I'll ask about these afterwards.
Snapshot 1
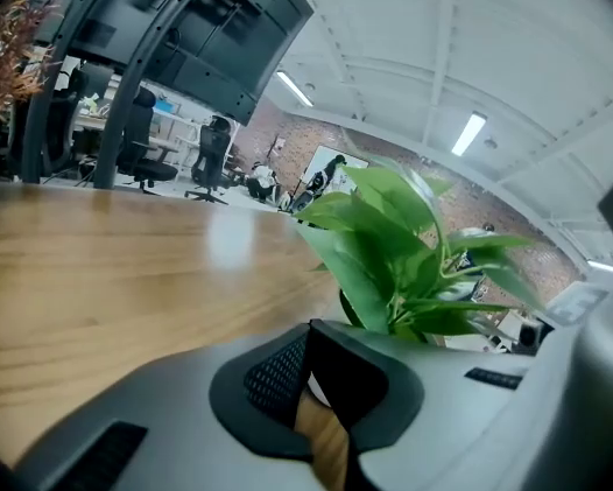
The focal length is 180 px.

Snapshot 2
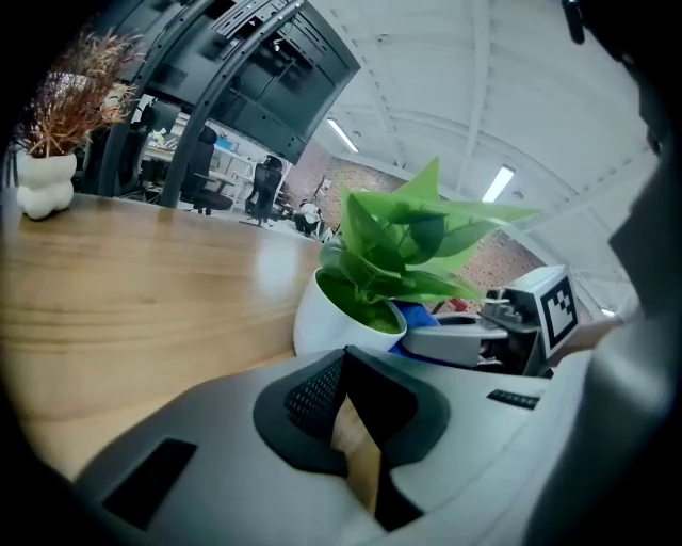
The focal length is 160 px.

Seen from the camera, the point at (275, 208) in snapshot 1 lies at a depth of 3.6 m.
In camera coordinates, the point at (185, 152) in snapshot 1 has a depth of 2.2 m.
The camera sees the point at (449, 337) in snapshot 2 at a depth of 0.1 m.
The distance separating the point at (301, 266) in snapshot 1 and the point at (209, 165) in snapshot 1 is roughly 2.1 m.
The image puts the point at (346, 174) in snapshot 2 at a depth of 3.9 m.
